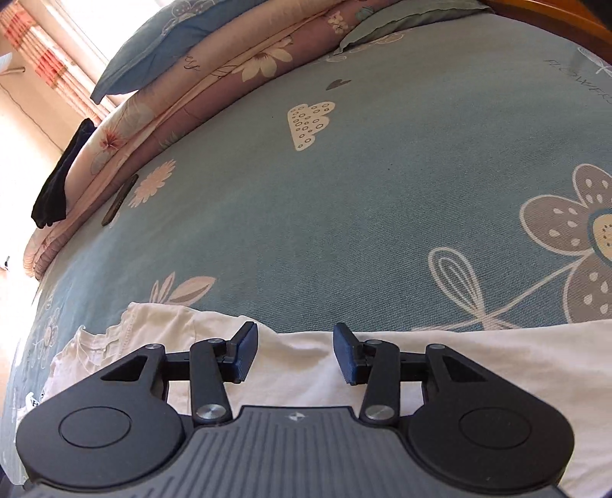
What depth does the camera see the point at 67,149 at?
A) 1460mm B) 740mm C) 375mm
B) 740mm
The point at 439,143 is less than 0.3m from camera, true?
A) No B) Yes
B) Yes
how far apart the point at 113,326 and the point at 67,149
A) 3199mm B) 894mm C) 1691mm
B) 894mm
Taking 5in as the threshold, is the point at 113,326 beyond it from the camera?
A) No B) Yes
B) Yes
